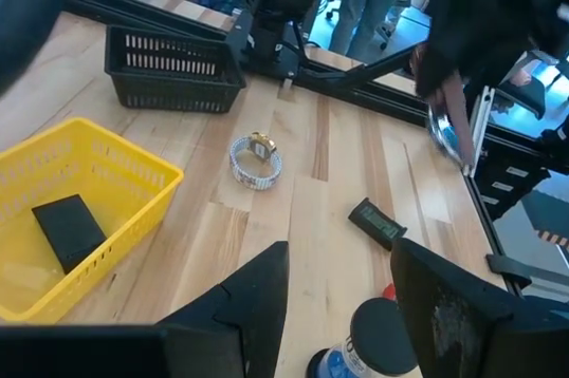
The span of the wristwatch from edge to edge is 5.6 cm.
Depth-wise, of the yellow tray and the black top cap, the nearer is the black top cap.
The camera sees the wristwatch at a depth of 40.4 cm.
